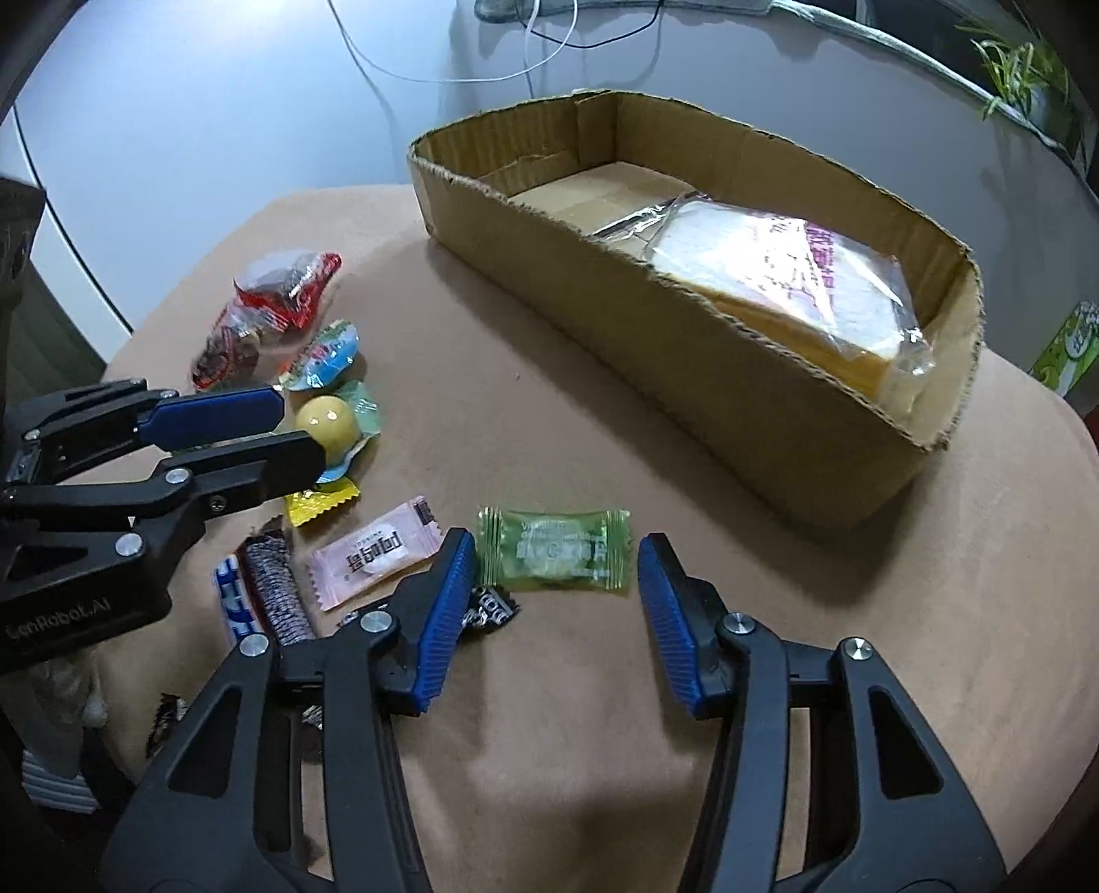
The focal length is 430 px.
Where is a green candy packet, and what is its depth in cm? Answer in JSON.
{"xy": [556, 548], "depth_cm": 12.6}
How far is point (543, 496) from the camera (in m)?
0.138
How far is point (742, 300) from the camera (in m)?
0.126
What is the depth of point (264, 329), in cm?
16.5
